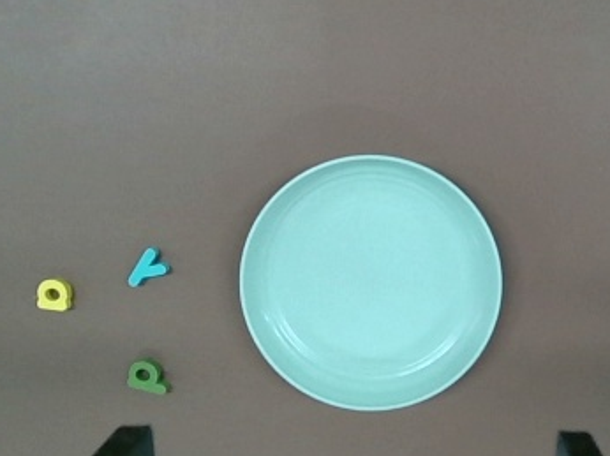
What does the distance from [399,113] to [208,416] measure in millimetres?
293

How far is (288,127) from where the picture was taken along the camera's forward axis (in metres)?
0.53

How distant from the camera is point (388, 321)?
0.54m

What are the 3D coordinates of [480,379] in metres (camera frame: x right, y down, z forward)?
(0.140, 0.122, 0.537)

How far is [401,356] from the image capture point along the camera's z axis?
54.1cm

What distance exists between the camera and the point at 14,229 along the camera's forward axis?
586 millimetres

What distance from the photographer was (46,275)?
58.8cm

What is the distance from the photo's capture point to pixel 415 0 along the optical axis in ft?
1.64

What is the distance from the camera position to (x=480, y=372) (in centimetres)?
53.6

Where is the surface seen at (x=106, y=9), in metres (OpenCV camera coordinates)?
(-0.150, -0.168, 0.542)

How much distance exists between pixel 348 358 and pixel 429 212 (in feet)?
0.44

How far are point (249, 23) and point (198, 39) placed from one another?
0.136 ft

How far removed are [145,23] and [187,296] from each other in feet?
0.71

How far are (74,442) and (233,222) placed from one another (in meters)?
0.23

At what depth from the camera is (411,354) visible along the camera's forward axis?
539 millimetres

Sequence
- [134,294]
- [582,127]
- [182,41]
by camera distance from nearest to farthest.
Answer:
1. [582,127]
2. [182,41]
3. [134,294]

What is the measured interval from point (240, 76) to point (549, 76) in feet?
0.77

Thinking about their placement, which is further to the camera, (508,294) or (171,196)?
(171,196)

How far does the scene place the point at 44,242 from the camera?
1.913 ft

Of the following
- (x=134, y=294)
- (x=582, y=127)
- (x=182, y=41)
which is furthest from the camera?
(x=134, y=294)

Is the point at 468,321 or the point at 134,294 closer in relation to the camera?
the point at 468,321

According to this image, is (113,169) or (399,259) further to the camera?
(113,169)

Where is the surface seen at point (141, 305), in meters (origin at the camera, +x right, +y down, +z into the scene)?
(-0.129, 0.062, 0.578)
